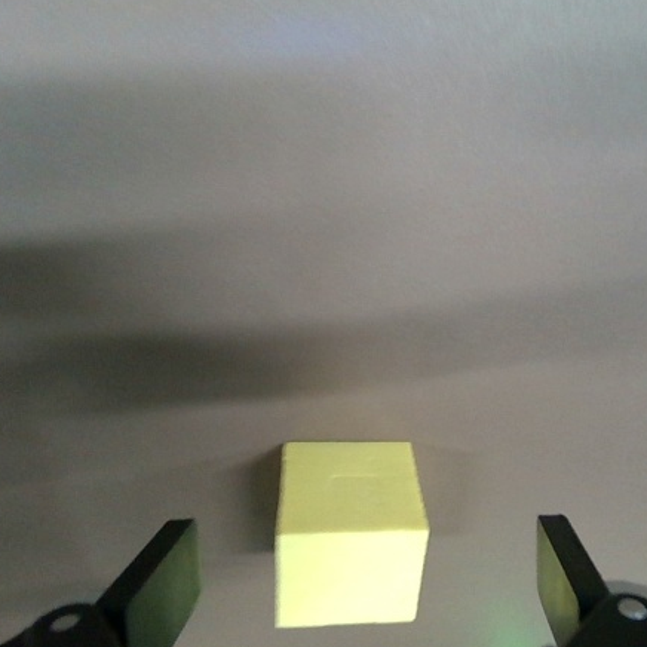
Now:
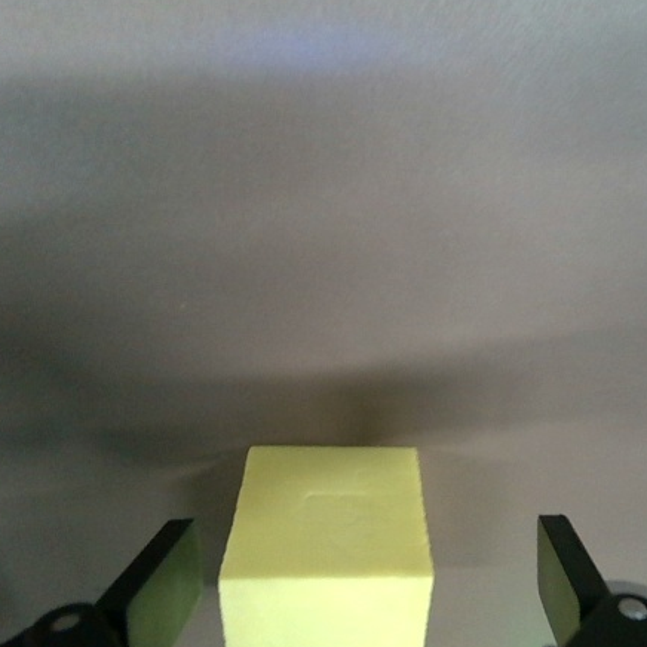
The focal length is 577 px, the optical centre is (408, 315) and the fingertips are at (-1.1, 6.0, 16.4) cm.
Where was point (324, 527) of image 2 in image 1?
[350, 496]
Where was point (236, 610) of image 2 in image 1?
[289, 557]
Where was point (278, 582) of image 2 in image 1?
[318, 535]
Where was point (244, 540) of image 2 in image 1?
[291, 508]
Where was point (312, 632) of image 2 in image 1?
[344, 570]
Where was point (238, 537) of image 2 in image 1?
[286, 506]
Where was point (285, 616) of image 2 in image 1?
[323, 560]
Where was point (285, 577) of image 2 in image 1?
[323, 532]
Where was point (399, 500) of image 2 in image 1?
[401, 479]
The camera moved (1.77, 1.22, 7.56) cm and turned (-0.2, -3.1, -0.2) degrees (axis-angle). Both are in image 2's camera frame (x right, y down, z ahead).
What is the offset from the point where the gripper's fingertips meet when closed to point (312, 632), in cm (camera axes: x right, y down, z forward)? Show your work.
In image 1: (344, 570)
Lens distortion: small
Corrected for the turn = (344, 570) rotated by (0.2, 3.1, 0.2) degrees = (375, 566)
Shift in y = 566 − 632 = -66 px
Pixels from centre = 566 − 315 = 251 px
Depth = (focal length × move down − pixels from centre × move ahead) / shift = (577 × 1.22 − 251 × 7.56) / (-66) = (703.94 − 1897.56) / (-66) = -1193.62 / (-66) = 18.1 cm
Right of the camera = (x − centre x) × depth / focal length = (312 − 408) × 18.1 / 577 = -3.0 cm
Down from the camera = (y − centre y) × depth / focal length = (632 − 315) × 18.1 / 577 = 9.9 cm
From the fingertips = (right, down, depth) − fingertips = (-3.0, 9.9, 18.1) − (-1.1, 6.0, 16.4) = (-1.9, 3.9, 1.7) cm
Between the fingers? no
